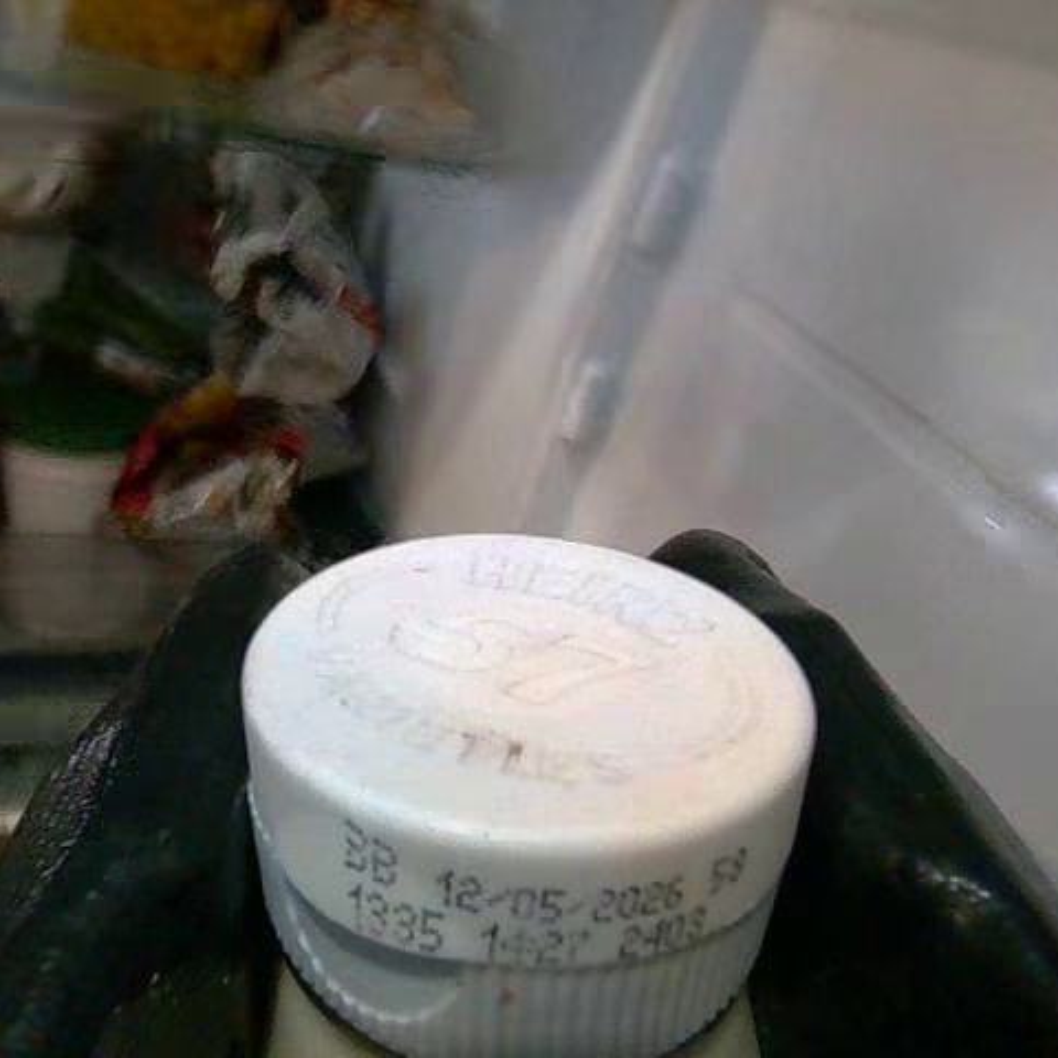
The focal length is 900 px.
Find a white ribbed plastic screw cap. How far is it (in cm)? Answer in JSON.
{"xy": [532, 750], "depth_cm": 5.6}
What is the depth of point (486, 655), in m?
0.064
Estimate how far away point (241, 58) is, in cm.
52.3
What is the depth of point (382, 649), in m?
0.064
